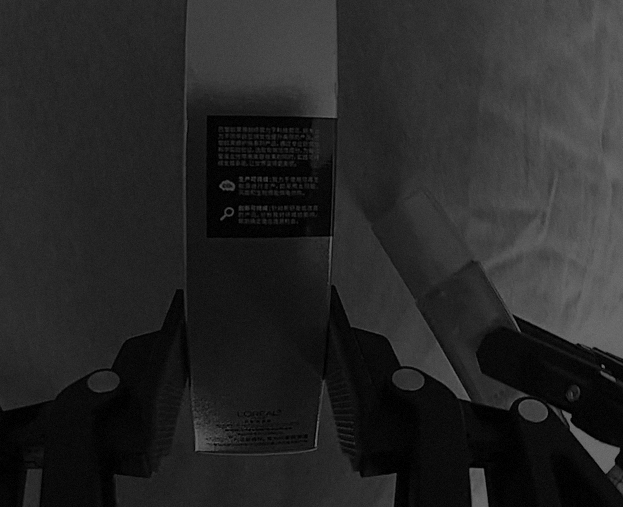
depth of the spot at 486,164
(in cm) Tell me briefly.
About 22.8 cm.
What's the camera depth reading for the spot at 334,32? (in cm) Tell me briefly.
Close to 9.3 cm.
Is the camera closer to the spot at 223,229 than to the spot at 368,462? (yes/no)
No.
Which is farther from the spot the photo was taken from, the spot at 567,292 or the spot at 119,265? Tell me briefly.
The spot at 567,292 is the farther one.
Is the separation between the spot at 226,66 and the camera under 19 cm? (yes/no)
Yes.
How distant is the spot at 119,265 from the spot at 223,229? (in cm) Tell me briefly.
7.6 cm or so.
